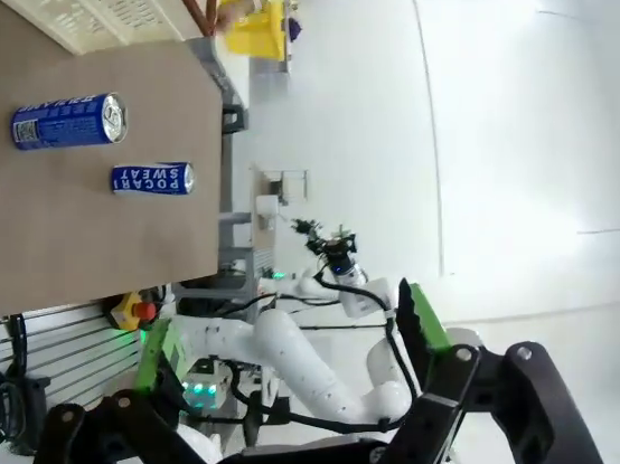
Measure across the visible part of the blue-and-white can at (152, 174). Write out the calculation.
True size ≈ 4.4 cm
Endpoints: (152, 164), (152, 192)
Size in the image = 192 - 164 = 28 px
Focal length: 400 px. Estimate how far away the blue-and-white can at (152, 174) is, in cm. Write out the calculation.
Depth = focal length × true size / size in the image = 400 × 4.4 / 28 = 62.9 cm
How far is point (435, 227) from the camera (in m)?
4.510
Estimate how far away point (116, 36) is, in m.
0.452
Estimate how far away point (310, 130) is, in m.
5.012
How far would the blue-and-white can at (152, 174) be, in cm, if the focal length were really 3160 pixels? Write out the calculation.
Depth = focal length × true size / size in the image = 3160 × 4.4 / 28 = 496.6 cm
